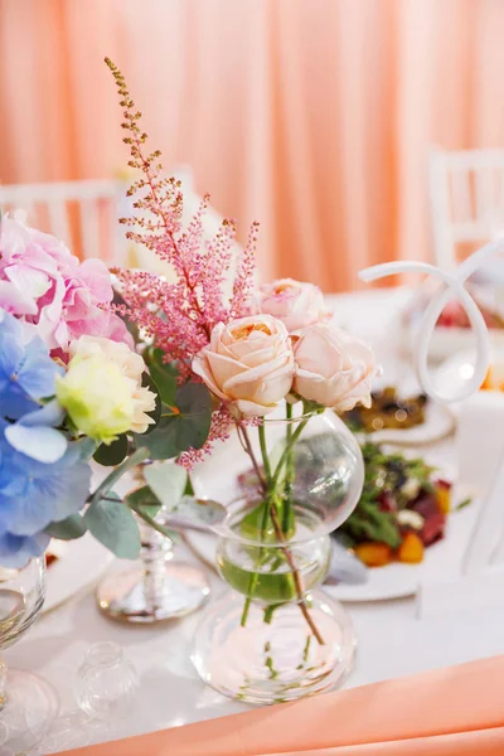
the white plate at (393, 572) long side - 209 mm
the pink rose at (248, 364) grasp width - 65 mm
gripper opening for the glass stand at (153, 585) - 89 mm
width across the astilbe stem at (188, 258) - 95 mm
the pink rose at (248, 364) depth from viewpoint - 856 mm
